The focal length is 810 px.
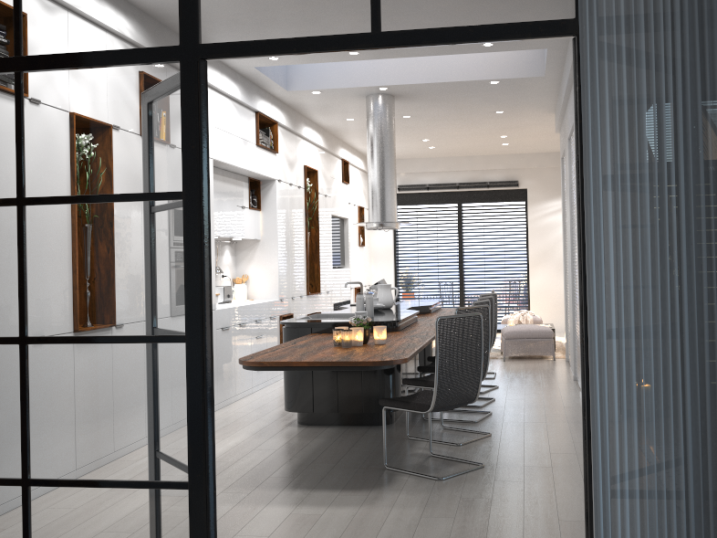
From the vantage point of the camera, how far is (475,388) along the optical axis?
5.31 metres

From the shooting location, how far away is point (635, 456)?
2.36 meters

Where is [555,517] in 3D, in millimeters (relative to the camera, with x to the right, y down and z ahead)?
(1032, 1303, 4224)

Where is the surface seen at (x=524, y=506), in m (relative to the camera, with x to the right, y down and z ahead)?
(0.91, 1.31, 4.43)

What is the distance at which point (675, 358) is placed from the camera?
236 cm

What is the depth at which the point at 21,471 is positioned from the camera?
3.07 metres

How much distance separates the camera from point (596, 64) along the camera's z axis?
2.38m

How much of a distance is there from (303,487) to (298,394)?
1.80 m

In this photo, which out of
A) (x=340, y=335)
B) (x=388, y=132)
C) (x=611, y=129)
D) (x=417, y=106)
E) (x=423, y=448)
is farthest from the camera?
(x=417, y=106)

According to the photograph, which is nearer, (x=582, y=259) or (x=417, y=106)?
(x=582, y=259)

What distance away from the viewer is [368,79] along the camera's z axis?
9.07m

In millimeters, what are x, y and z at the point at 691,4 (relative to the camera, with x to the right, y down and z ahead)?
(986, -785, 2338)

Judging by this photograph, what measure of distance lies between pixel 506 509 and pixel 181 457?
2139 mm

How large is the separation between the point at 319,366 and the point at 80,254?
202cm

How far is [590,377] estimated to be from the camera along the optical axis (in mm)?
2416

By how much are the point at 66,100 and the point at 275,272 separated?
676 cm

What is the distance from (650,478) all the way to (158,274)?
1.80 meters

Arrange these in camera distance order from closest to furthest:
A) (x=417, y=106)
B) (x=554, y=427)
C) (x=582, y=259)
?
(x=582, y=259), (x=554, y=427), (x=417, y=106)

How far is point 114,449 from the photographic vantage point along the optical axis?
3.00m

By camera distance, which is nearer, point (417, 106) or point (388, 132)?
point (388, 132)

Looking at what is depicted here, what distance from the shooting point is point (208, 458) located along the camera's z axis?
2.90 meters

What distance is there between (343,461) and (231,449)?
0.97 m
